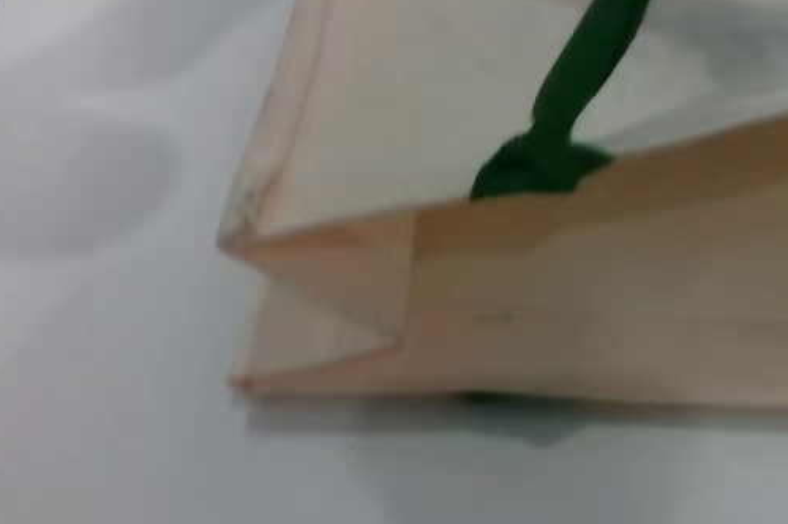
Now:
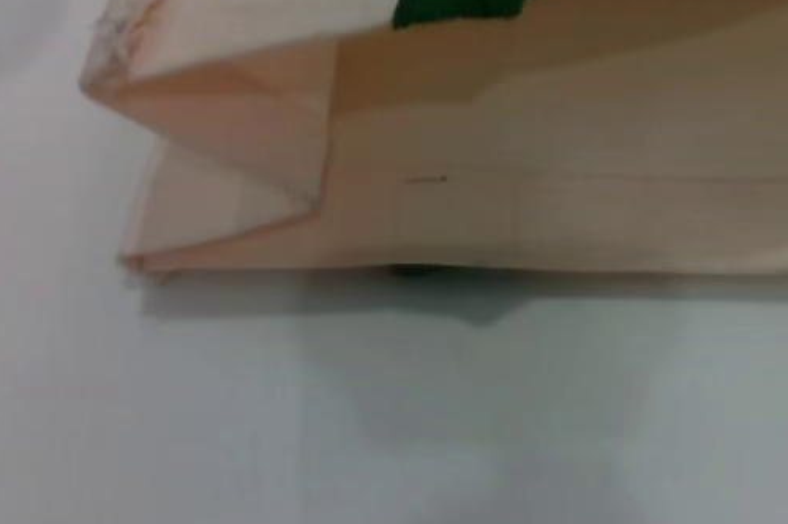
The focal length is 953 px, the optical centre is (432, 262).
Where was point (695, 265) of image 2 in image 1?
[735, 399]
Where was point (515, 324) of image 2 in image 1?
[572, 447]
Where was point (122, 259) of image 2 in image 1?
[231, 382]
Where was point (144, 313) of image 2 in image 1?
[248, 428]
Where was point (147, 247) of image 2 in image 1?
[255, 371]
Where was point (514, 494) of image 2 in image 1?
out of view
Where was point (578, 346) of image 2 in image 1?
[629, 469]
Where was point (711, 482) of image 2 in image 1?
out of view
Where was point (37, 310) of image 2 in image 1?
[158, 424]
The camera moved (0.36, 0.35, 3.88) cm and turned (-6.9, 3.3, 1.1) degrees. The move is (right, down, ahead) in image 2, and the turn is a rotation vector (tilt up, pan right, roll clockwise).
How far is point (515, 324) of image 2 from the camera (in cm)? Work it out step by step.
Same point in image 1: (572, 447)
Lens distortion: small
Corrected for the turn = (572, 447) rotated by (6.9, -3.3, -1.1) degrees = (517, 327)
Parallax in y = 327 − 324 = 3 px, too small to triangulate
Estimated depth ≈ 25.2 cm
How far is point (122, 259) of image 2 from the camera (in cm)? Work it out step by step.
Same point in image 1: (231, 382)
Lens distortion: small
Corrected for the turn = (231, 382) rotated by (6.9, -3.3, -1.1) degrees = (176, 272)
Parallax in x = 176 − 122 = 54 px
Pixels from centre = 176 − 432 = -256 px
Depth = (focal length × move right − pixels from centre × move ahead) / parallax = (953 × 0.36 − (-256) × 3.88) / 54 = (343.08 − (-993.28)) / 54 = 1336.36 / 54 = 24.7 cm
